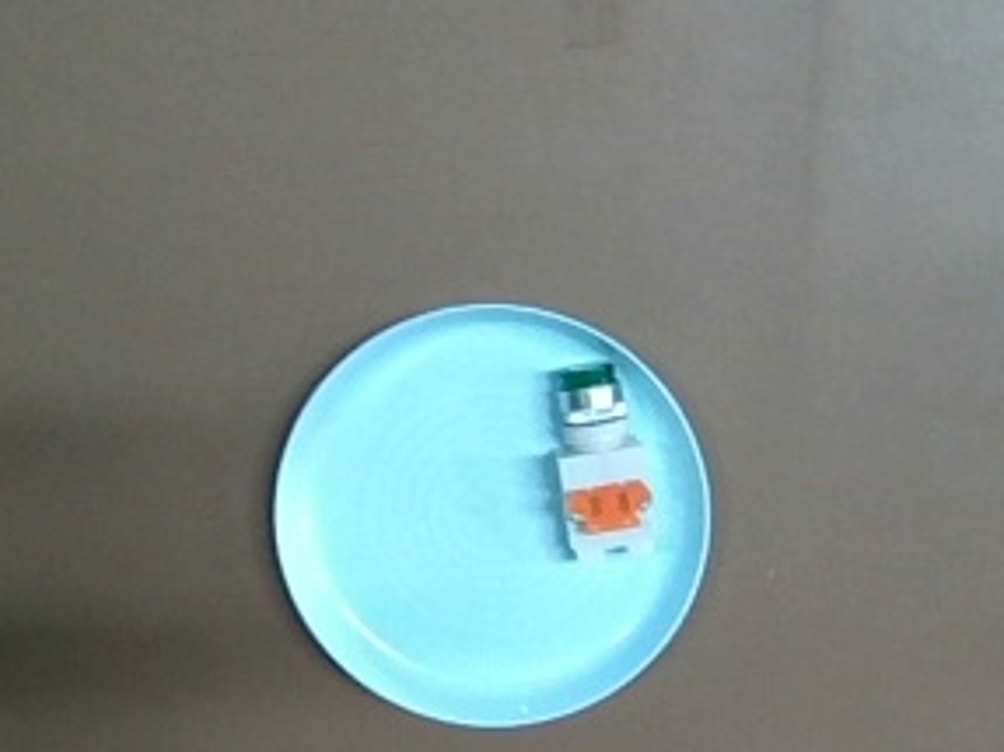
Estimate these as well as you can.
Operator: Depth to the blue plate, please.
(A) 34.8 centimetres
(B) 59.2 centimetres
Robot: (B)
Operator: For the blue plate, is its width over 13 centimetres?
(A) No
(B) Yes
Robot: (B)
